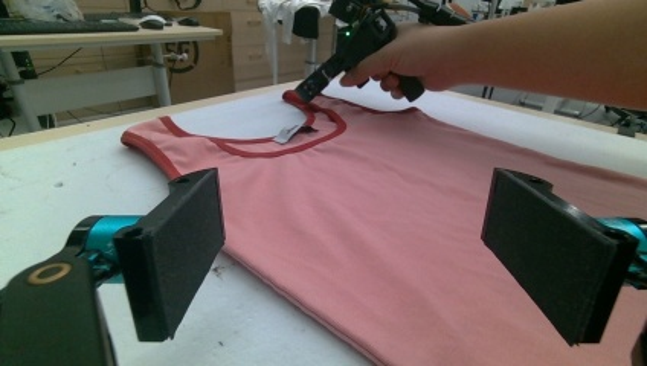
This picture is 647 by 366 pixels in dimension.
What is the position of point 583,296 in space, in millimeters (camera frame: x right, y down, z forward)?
(55, 24, 70)

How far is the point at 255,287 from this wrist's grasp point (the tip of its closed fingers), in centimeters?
8.5

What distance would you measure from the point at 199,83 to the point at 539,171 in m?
2.207

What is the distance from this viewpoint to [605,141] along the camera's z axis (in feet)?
1.342

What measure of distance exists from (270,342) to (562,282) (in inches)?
4.47

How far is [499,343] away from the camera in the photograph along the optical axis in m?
0.150

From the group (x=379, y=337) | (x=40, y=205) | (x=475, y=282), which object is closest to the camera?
(x=379, y=337)

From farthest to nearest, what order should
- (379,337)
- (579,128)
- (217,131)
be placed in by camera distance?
(579,128) > (217,131) > (379,337)

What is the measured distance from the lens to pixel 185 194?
0.081m

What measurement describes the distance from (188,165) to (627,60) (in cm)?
36.6

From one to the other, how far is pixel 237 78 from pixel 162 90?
2.523 ft

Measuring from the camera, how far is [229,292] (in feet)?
0.543

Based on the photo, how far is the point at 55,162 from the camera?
26.8 centimetres

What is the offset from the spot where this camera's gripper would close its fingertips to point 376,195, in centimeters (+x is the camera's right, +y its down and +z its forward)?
(3.1, 0.2, 14.3)

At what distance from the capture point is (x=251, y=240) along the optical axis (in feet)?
0.659

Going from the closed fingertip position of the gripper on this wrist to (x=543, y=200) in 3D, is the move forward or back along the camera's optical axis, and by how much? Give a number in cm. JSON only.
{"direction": "back", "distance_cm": 3.2}

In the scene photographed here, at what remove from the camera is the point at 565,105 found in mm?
2858

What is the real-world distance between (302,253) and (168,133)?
0.638ft

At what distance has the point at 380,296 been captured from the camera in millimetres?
170

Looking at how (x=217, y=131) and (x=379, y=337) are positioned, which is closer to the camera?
(x=379, y=337)

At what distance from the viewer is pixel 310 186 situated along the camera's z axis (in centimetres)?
26.1

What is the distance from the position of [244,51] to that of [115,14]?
1.014 meters

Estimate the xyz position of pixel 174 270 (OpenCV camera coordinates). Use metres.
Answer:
(-0.033, 0.019, 0.073)

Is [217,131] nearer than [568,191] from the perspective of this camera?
No

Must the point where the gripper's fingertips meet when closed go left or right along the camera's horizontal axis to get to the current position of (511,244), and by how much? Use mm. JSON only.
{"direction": "right", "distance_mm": 45}

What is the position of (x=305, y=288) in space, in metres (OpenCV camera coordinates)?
(-0.009, 0.055, 0.171)

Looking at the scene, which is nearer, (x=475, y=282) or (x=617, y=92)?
(x=475, y=282)
